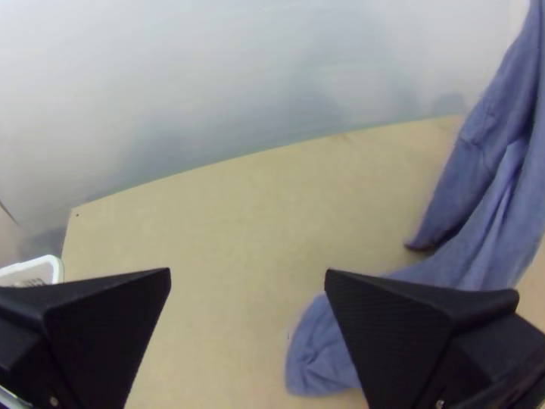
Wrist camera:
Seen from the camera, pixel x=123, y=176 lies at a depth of 23in.
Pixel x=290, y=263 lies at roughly 14in from the camera.
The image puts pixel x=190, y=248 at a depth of 15in.
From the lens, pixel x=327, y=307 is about 12in away.
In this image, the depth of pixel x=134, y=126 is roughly 20in.
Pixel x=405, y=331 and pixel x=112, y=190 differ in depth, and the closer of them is pixel x=405, y=331.
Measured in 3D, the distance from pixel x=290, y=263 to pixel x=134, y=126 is 17in.
